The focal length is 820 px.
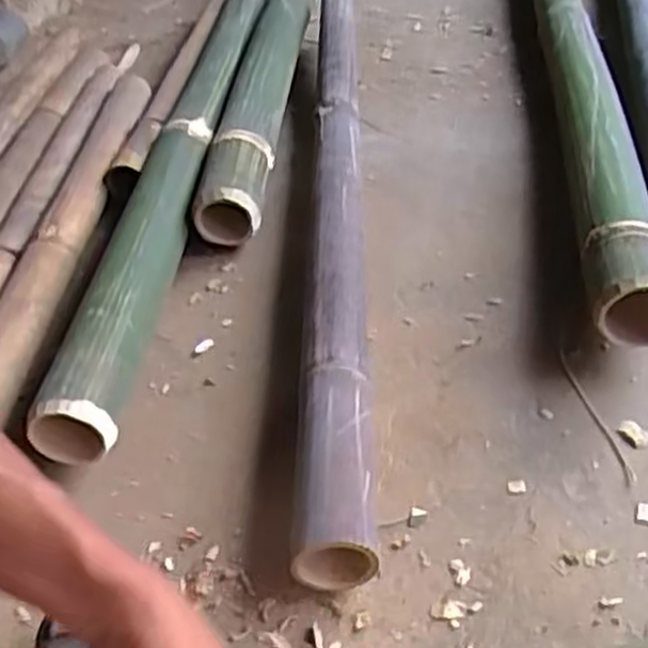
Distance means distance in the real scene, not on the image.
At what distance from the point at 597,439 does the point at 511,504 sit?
8.3 cm

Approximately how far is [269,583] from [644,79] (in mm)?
584

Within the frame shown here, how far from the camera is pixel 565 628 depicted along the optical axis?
1.616 feet

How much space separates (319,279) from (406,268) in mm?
121

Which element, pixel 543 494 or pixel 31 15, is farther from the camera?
pixel 31 15

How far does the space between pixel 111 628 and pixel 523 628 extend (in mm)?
290

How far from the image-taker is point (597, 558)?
0.519 m

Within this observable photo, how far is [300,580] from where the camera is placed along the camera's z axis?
1.752ft

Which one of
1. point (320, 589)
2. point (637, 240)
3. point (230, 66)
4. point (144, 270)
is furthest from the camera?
point (230, 66)

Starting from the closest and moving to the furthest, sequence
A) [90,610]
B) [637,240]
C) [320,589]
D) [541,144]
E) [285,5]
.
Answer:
[90,610]
[320,589]
[637,240]
[541,144]
[285,5]

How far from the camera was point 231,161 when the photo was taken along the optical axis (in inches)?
34.18

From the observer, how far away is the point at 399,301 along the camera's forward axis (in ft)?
2.450

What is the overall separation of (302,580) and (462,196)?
18.36 inches

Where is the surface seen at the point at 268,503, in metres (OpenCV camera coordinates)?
(-0.039, 0.129, 0.594)

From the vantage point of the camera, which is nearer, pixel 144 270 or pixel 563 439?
pixel 563 439

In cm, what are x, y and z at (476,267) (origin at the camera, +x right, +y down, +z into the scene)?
(14.3, -5.3, 75.5)

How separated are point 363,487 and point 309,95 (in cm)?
75.3

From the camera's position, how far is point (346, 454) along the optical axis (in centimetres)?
54.9

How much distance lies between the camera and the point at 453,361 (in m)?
0.674

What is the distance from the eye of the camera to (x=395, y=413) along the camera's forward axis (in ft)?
2.102

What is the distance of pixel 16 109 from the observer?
3.473 ft

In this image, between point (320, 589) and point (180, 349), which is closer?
point (320, 589)

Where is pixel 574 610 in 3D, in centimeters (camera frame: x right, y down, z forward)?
(15.7, 18.0, 49.8)
